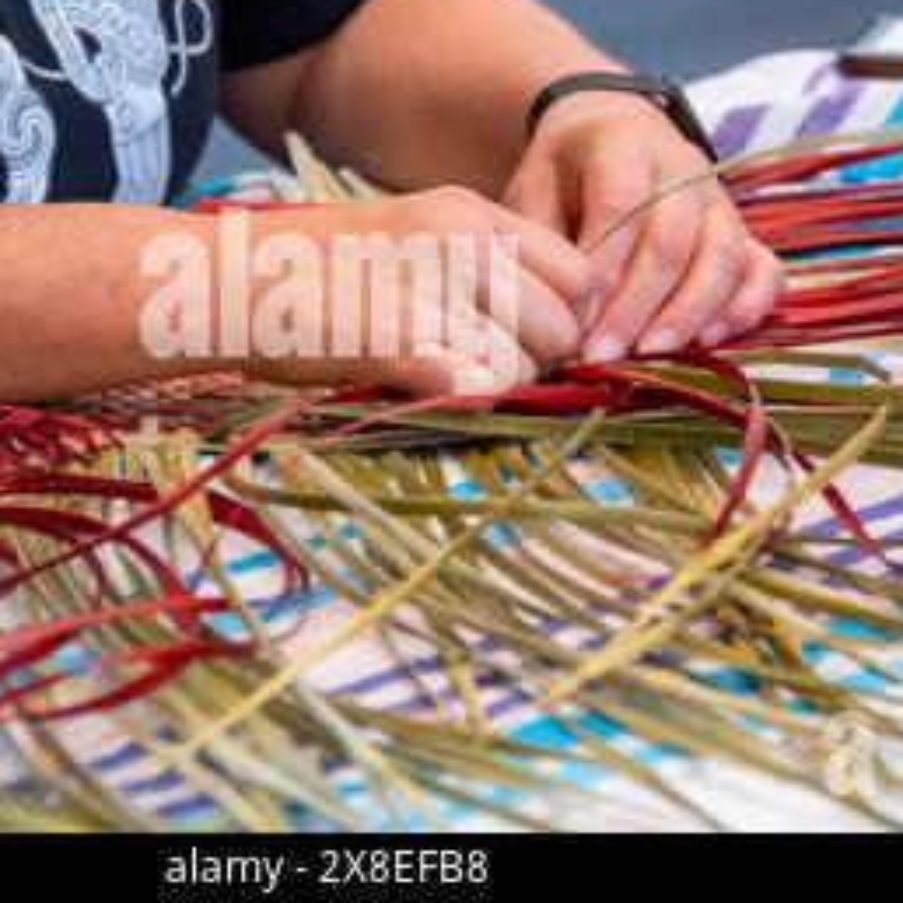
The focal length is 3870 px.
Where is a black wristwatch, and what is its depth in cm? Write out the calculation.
Position in the image: (628, 85)
Edge pixels: (537, 96), (698, 117)
Apparent span = sqrt((698 - 537)^2 + (117 - 96)^2) = 162 px
Real span: about 6.6 cm
Depth = focal length * real span / apparent span = 3870 * 6.6 / 162 = 157.7 cm
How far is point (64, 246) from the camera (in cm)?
133.4
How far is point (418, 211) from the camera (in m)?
1.346
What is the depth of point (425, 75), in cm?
167.8
